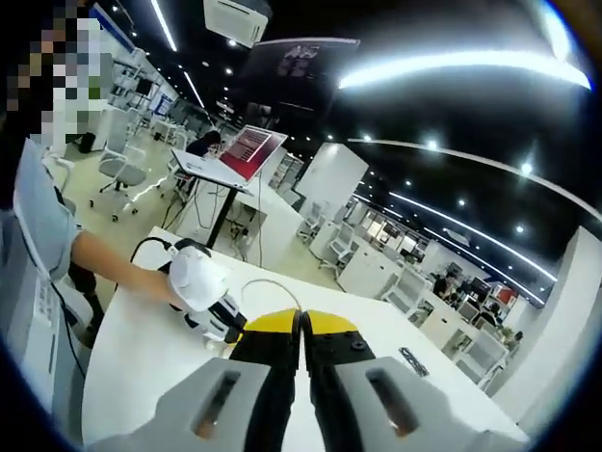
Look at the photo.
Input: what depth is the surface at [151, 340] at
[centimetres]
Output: 20.0
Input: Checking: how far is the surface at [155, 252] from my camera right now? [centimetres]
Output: 38.4
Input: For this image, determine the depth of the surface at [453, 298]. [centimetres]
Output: 335.1
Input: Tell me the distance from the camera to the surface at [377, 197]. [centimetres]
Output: 534.2
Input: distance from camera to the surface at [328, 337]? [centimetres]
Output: 7.9
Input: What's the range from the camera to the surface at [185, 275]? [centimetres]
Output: 19.9
